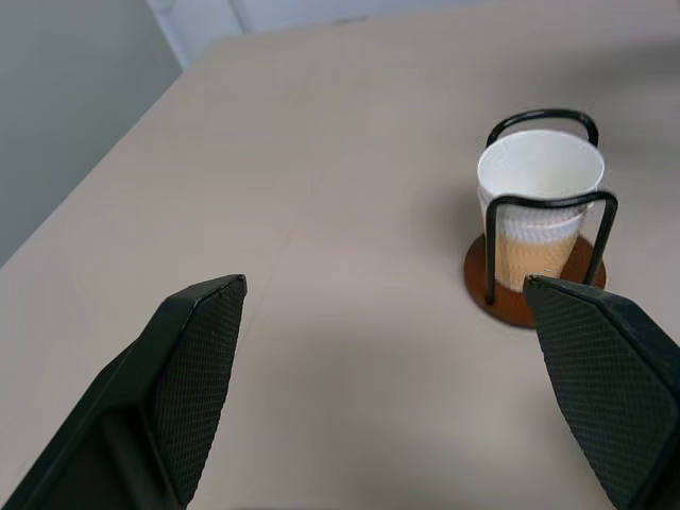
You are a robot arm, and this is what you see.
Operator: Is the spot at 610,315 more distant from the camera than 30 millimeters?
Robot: Yes.
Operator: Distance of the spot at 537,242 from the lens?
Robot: 262 millimeters.
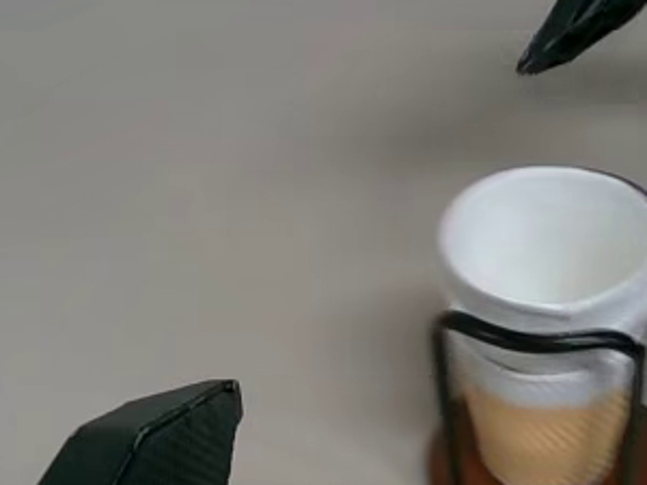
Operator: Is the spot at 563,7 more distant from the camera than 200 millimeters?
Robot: Yes.
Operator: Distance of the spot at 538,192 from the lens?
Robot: 302 millimeters.
